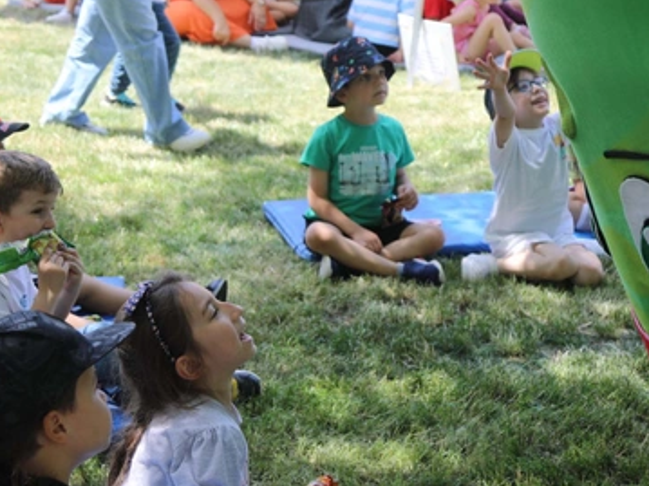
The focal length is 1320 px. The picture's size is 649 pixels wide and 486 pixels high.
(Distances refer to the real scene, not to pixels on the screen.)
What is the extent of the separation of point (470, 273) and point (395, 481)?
202cm

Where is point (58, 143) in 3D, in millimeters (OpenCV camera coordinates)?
(-1601, -598, 7958)

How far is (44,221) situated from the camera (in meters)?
4.19

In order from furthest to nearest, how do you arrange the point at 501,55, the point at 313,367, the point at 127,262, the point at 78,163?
the point at 501,55 → the point at 78,163 → the point at 127,262 → the point at 313,367

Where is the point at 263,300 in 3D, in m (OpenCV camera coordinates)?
(-0.26, 0.24, 5.54)

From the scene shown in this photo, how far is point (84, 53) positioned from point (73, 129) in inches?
19.1

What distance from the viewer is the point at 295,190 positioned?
7.32 metres

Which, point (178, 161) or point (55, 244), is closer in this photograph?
point (55, 244)

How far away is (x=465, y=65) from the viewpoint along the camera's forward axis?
1120 centimetres

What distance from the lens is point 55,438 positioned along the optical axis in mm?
2354

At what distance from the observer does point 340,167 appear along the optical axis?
604cm

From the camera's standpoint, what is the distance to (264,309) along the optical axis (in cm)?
543

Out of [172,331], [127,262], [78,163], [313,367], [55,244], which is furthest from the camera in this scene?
[78,163]

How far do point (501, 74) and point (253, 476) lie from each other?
244 cm

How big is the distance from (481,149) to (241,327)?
5.28 metres

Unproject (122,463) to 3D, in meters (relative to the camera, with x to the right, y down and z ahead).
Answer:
(-0.50, 0.54, 3.22)

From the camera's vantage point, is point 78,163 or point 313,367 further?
point 78,163

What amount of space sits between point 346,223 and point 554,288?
970 millimetres

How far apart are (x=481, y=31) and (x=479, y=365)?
5.49m

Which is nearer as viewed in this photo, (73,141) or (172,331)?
(172,331)

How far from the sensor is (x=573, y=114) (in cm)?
280

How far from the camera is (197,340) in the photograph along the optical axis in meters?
3.12

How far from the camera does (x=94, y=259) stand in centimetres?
592
